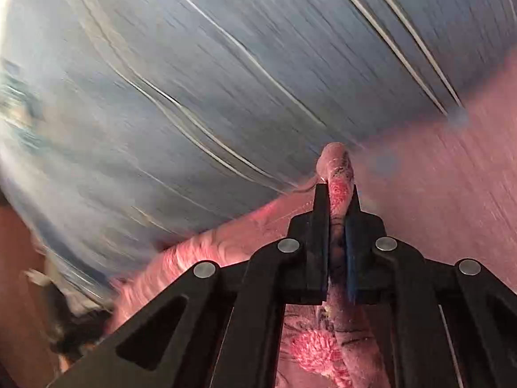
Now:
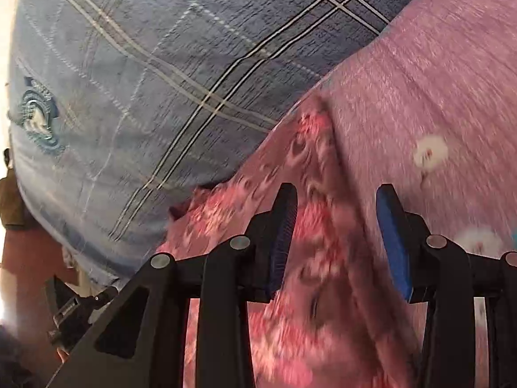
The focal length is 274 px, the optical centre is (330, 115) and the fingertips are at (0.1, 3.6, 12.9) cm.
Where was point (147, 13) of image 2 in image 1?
[159, 30]
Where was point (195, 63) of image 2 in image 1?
[216, 113]
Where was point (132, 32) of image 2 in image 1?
[135, 51]
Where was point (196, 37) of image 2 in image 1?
[223, 82]
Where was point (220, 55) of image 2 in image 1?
[252, 113]
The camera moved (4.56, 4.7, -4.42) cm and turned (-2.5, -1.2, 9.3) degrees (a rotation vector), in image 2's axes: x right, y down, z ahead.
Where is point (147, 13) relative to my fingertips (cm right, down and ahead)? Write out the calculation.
Match in image 1: (159, 30)
Lens distortion: too large to triangulate
Depth: about 18.7 cm
Right of the camera: about -16.0 cm
Down from the camera: about -8.9 cm
Offset = (right, down, depth) - fingertips = (-16.0, -8.9, 18.7) - (0.1, 3.6, 12.9) = (-16.1, -12.5, 5.8) cm
Between the fingers? no
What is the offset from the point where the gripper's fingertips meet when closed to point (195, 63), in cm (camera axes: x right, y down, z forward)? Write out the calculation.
Match in image 1: (216, 113)
Lens distortion: too large to triangulate
Depth: about 21.7 cm
Right of the camera: about -11.9 cm
Down from the camera: about -4.6 cm
Offset = (right, down, depth) - fingertips = (-11.9, -4.6, 21.7) - (0.1, 3.6, 12.9) = (-12.0, -8.2, 8.8) cm
Between the fingers? no
